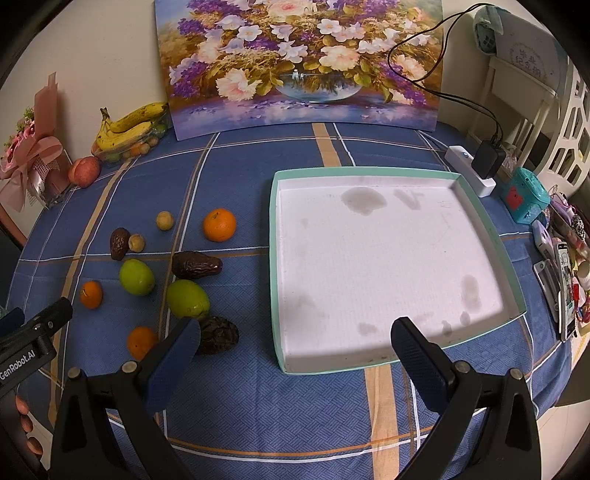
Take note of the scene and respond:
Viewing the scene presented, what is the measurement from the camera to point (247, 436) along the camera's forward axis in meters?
0.147

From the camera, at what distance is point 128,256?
0.249 metres

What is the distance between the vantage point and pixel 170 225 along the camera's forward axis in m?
0.264

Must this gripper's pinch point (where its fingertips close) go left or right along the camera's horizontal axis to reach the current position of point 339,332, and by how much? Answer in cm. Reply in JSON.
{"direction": "right", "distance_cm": 4.0}

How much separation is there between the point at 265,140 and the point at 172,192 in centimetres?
18.4

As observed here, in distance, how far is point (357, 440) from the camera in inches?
5.55

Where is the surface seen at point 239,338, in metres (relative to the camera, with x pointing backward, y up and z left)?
(-0.197, -0.079, 0.050)

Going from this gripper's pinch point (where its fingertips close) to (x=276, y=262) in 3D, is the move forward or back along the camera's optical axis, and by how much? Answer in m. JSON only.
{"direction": "forward", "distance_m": 0.078}

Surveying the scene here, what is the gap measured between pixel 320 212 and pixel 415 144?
0.285 m

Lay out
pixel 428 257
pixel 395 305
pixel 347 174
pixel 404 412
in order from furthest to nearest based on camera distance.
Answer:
1. pixel 347 174
2. pixel 428 257
3. pixel 395 305
4. pixel 404 412

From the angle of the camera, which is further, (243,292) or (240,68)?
(240,68)

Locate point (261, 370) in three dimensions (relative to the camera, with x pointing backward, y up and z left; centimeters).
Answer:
(-18.1, -10.3, 2.9)

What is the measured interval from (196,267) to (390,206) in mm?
243

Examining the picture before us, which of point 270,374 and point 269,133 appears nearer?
point 270,374

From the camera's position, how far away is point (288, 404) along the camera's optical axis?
0.164 meters

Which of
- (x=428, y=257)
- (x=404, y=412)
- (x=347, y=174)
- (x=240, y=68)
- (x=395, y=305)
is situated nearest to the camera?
(x=404, y=412)

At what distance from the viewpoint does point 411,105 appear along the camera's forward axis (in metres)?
0.363

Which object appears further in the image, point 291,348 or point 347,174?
point 347,174

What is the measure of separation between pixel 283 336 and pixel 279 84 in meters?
0.423

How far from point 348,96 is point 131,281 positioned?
0.473m

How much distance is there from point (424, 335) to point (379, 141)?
1.117ft

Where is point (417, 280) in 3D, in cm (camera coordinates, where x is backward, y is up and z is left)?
(-21.7, -2.8, -13.3)

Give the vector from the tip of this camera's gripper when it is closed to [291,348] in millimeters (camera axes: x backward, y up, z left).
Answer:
(-62, -48, 4)

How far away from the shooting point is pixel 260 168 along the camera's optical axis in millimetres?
322

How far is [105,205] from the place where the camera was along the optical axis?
312 millimetres

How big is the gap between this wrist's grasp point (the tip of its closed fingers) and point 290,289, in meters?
0.092

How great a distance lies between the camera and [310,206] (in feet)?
0.902
